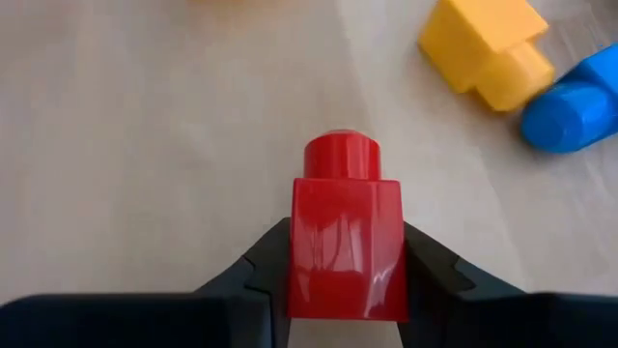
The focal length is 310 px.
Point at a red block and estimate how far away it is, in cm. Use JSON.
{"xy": [346, 237], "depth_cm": 8.2}
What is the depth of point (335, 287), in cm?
7.8
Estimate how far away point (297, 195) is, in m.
0.09
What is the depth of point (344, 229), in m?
0.08
